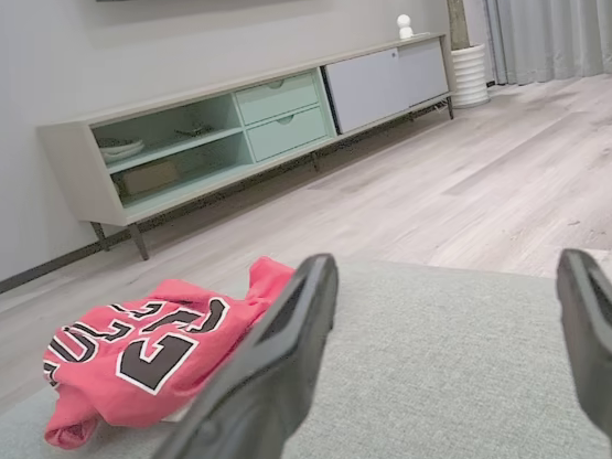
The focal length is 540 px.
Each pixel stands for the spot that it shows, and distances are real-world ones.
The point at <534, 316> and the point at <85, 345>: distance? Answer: 34 cm
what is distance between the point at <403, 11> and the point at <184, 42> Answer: 141 cm
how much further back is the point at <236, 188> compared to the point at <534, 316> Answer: 234 cm
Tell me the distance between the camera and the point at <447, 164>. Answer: 219 cm
